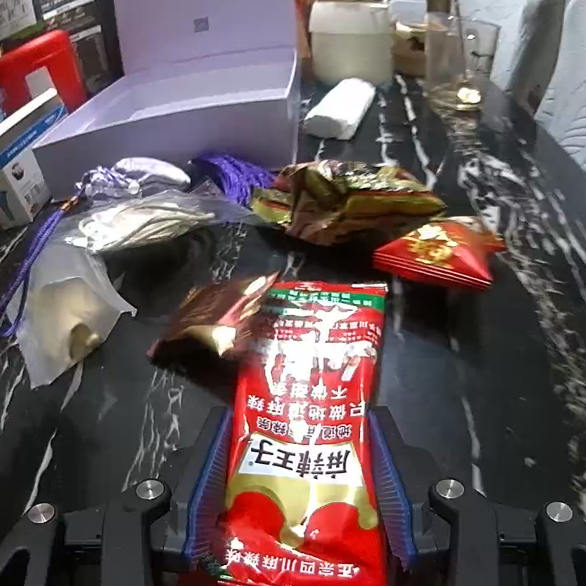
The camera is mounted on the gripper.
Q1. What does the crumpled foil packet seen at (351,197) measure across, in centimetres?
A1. Approx. 3.8 centimetres

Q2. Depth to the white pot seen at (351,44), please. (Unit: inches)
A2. Approx. 13.3 inches

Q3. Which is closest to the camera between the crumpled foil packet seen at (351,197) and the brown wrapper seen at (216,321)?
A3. The brown wrapper

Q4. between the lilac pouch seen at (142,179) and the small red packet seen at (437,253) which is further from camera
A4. The lilac pouch

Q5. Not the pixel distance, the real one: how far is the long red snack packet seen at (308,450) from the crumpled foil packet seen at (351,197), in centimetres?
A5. Approx. 11.4 centimetres

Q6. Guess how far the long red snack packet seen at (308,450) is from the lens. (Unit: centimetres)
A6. Approx. 10.3 centimetres

